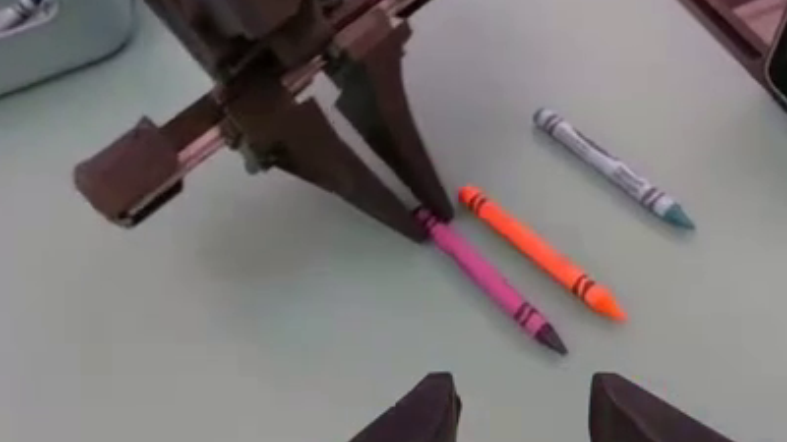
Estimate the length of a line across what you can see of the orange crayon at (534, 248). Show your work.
Actual size ≈ 8.9 cm
Endpoints: (460, 190), (624, 318)
Size in pixels = √((624 − 460)² + (318 − 190)²) = 208 px
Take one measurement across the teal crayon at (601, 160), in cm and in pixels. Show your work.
Actual size ≈ 8.9 cm
Endpoints: (536, 112), (693, 228)
Size in pixels = √((693 − 536)² + (228 − 112)²) = 195 px
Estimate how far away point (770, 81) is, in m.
0.271
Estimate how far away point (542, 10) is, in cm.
33.9
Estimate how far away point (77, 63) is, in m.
0.369
